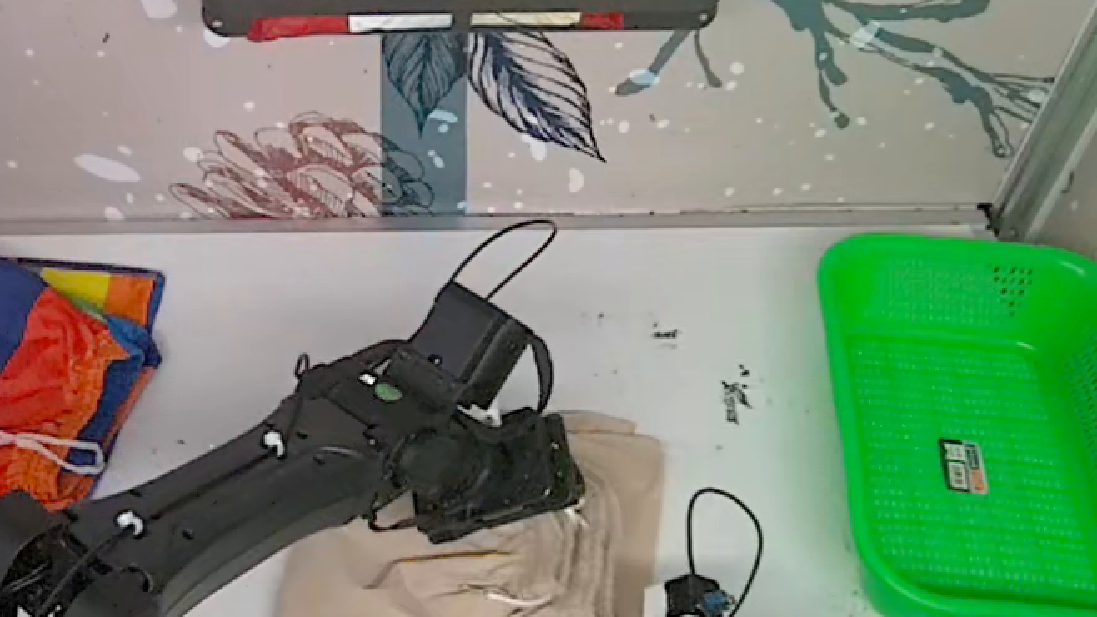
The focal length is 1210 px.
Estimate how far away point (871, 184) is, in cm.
126.8
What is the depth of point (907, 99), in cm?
119.6
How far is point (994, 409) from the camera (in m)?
1.089
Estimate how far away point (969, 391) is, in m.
1.099
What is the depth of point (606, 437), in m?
1.054
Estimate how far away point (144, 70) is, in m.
1.133
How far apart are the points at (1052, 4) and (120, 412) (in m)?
0.923
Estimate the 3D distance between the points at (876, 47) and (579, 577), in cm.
60.9
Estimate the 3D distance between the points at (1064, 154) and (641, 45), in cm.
44.1
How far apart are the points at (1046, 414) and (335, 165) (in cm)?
70.8
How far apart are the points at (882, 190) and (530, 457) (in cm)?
66.9
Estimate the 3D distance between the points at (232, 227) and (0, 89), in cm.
27.0
